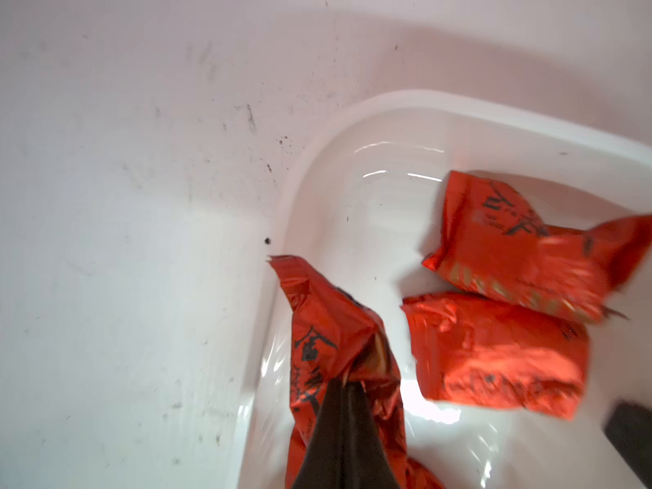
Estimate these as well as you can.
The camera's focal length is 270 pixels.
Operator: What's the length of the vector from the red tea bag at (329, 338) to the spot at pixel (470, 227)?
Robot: 0.093 meters
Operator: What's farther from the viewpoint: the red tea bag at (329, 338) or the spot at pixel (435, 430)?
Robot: the spot at pixel (435, 430)
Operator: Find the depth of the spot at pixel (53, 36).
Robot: 0.178 meters
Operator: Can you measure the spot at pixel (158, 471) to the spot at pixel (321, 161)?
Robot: 0.227 meters
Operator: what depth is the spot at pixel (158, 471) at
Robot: 0.198 meters
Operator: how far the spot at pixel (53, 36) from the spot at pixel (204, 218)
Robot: 0.141 meters
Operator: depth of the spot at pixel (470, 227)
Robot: 0.135 meters
